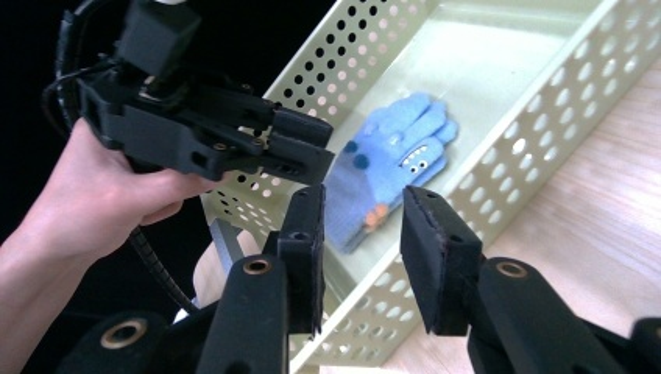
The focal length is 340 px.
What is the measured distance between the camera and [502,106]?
235 millimetres

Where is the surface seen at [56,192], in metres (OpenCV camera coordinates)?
(-0.152, 0.002, 0.187)

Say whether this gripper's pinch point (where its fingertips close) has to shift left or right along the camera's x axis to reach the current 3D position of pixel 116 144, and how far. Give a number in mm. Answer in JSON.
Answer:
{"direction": "left", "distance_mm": 120}

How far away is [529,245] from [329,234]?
13.3cm

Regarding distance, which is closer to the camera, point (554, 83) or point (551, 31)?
point (554, 83)

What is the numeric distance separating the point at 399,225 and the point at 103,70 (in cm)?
20.5

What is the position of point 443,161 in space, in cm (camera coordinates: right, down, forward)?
(8.1, -1.9, 23.9)

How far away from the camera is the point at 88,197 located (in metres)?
0.186

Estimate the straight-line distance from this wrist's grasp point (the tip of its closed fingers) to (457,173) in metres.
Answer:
0.057

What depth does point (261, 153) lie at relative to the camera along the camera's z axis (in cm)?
18.8

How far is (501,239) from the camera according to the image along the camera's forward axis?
7.88 inches

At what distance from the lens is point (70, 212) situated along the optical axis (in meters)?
0.185

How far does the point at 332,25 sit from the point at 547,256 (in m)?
0.236

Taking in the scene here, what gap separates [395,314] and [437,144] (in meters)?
0.120

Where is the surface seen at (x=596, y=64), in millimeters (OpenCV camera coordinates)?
(126, -58, 158)

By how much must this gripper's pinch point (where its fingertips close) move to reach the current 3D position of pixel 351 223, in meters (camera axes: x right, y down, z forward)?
(0.007, 0.018, 0.135)

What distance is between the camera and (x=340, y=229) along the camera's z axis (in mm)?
253

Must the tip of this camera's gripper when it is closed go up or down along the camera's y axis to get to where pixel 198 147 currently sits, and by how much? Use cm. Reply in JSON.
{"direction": "up", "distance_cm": 2.8}

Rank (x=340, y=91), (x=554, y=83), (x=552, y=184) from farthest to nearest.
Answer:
(x=340, y=91) → (x=552, y=184) → (x=554, y=83)

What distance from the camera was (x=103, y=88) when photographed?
0.165 m

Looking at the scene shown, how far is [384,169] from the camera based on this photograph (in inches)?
9.87

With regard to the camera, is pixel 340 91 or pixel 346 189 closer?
pixel 346 189

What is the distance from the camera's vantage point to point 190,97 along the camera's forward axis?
208 millimetres

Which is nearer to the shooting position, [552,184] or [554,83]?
[554,83]

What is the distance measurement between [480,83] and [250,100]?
0.564 ft

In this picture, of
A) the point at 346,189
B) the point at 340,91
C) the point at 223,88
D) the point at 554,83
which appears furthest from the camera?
the point at 340,91

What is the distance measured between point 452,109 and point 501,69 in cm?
4.3
